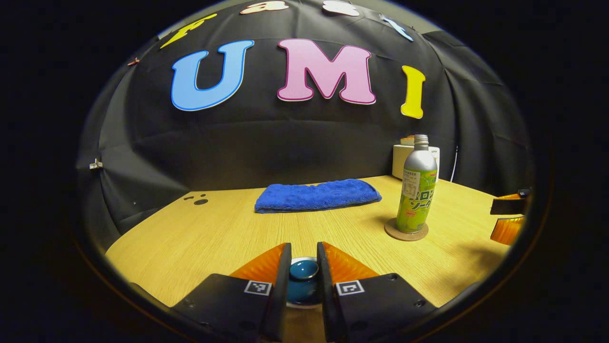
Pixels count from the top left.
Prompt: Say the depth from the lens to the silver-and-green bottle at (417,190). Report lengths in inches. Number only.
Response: 7.9

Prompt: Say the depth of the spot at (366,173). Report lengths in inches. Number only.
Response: 24.4

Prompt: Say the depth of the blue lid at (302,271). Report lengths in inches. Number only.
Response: 4.1

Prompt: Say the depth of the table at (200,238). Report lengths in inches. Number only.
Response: 9.5

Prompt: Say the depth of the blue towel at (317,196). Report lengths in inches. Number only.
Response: 16.8

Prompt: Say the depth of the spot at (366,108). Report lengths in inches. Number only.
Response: 19.2

